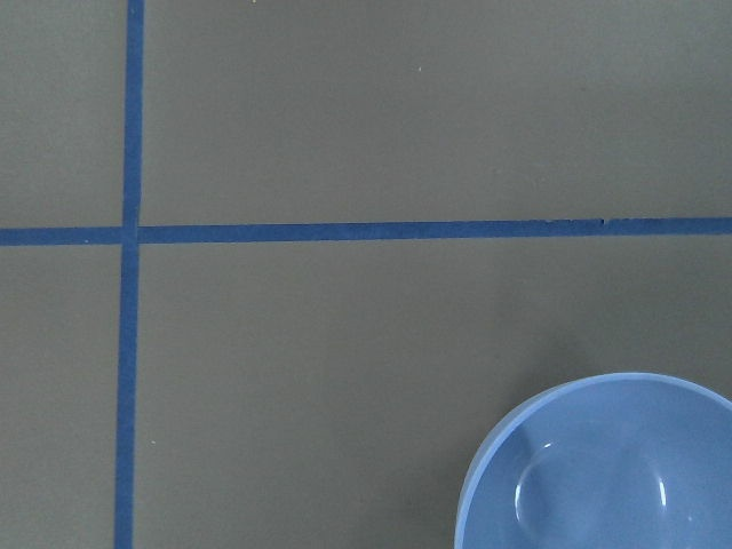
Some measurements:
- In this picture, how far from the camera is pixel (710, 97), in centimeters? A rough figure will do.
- Around 31 centimeters.
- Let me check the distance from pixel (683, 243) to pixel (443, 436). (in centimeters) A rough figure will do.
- Just about 17 centimeters.
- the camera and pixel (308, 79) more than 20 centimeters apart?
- yes
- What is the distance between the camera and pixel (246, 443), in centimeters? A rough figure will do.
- Pixel (246, 443) sits about 29 centimeters away.
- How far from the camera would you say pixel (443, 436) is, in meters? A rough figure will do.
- 0.29 meters from the camera.
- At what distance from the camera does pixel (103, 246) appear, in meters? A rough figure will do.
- Maybe 0.30 meters.
